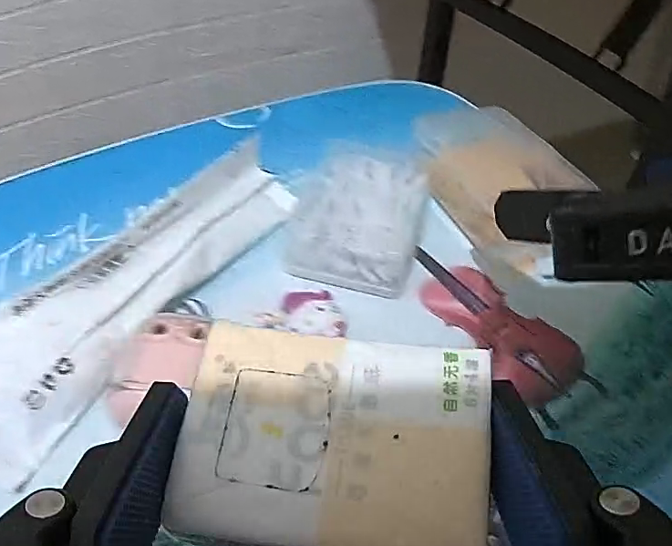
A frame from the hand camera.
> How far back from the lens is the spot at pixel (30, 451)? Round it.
about 16 centimetres
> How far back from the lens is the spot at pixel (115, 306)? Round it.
about 19 centimetres
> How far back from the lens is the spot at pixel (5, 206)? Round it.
about 26 centimetres
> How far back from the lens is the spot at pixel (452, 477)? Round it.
about 10 centimetres
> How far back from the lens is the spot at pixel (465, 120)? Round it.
about 28 centimetres
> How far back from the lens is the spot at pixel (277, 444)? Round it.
about 10 centimetres
